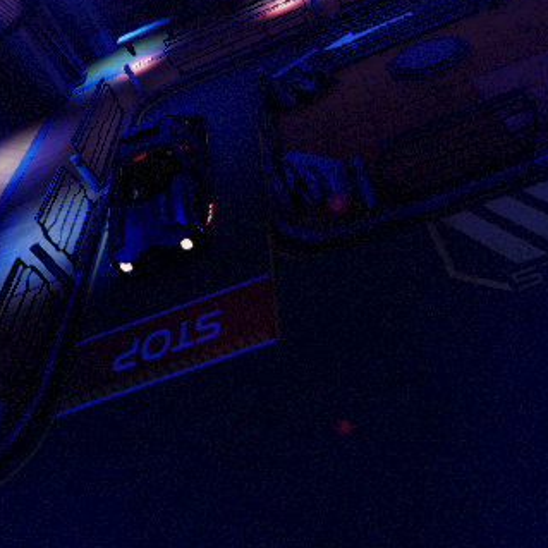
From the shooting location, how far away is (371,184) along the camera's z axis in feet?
36.1

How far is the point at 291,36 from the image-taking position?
65.1 feet

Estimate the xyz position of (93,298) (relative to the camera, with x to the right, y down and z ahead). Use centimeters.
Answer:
(-379, 60, 1241)

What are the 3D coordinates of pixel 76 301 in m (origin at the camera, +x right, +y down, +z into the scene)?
(-4.12, 0.67, 12.35)

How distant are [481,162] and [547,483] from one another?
250 inches

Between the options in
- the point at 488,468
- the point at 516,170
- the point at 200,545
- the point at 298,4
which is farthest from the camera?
the point at 298,4

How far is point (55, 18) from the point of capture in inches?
1072

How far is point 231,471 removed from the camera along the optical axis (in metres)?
7.49

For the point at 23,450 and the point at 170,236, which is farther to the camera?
the point at 170,236

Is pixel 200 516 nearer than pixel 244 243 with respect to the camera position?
Yes

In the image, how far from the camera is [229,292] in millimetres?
10586

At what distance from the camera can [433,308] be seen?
8.18 m

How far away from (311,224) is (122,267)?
387cm

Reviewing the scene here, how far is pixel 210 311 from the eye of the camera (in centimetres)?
1039

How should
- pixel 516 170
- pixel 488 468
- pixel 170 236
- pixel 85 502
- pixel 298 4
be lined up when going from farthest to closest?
1. pixel 298 4
2. pixel 170 236
3. pixel 516 170
4. pixel 85 502
5. pixel 488 468

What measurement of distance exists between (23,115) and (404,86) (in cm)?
1711

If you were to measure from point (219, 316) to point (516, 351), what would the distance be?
5.28 meters

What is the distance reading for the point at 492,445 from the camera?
242 inches

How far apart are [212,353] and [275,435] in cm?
233

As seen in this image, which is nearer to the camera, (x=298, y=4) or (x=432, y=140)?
(x=432, y=140)

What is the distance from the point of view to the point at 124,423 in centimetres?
909

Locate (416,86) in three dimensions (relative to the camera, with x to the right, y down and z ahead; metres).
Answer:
(3.48, -4.41, 13.36)

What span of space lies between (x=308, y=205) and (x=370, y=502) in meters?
6.56
